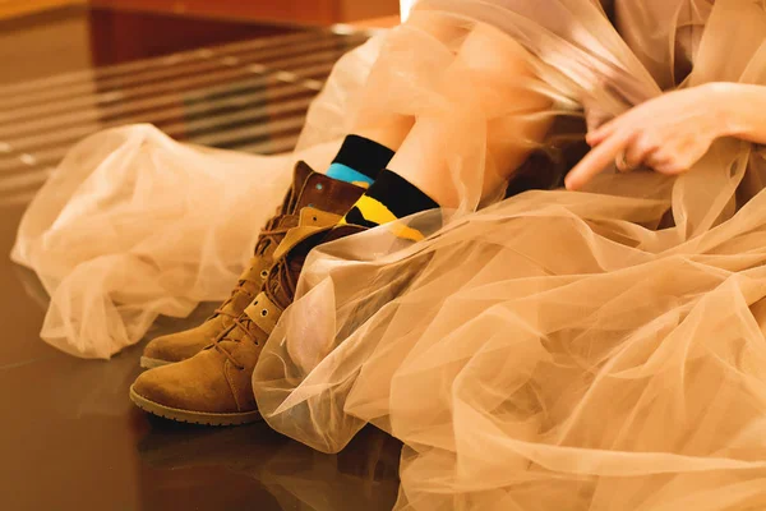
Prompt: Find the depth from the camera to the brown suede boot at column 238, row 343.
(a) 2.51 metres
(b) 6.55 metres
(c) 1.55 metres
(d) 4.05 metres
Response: c

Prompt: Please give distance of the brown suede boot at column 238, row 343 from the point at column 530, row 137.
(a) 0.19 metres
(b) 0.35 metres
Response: b

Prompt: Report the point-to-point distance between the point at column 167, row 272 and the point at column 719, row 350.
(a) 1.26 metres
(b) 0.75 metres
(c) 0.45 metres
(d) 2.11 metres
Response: b

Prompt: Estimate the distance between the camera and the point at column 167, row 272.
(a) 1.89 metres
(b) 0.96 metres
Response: a

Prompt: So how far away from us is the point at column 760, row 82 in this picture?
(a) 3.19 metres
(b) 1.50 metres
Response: b

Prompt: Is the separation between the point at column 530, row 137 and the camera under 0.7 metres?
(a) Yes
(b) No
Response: b

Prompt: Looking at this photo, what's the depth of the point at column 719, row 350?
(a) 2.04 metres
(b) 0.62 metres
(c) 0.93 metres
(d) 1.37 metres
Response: d

